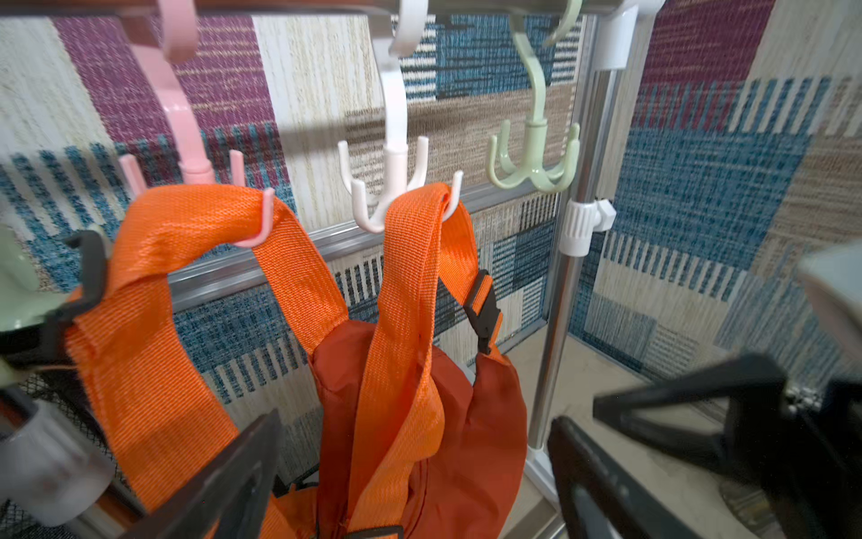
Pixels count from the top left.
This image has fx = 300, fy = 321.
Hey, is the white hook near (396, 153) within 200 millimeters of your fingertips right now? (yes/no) yes
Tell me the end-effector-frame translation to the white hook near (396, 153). 12 millimeters to the left; 61 millimeters up; 120 millimeters forward
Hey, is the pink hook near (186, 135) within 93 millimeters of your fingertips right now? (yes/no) no
